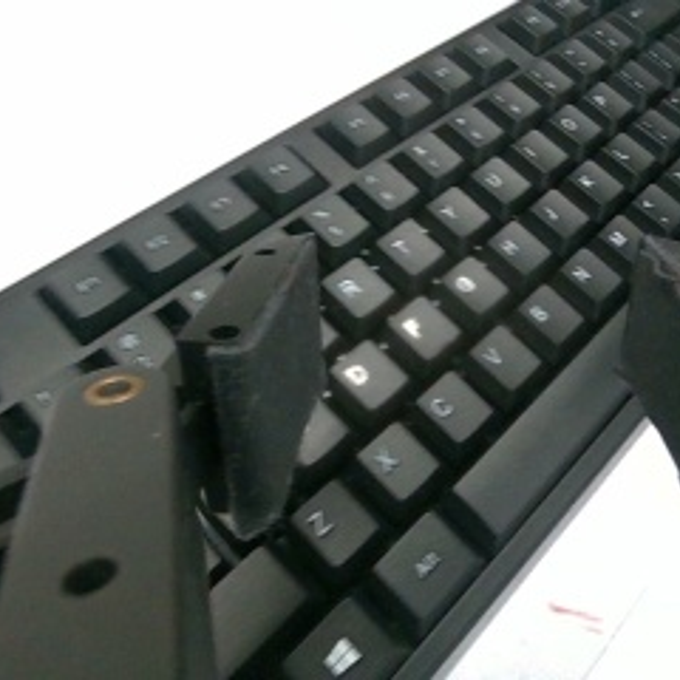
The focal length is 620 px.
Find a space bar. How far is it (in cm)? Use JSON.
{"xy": [502, 488], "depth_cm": 13.8}
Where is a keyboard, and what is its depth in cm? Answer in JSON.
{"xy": [599, 123], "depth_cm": 20.2}
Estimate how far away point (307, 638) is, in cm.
11.7
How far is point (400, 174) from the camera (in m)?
0.179
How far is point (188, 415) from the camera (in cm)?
7.7
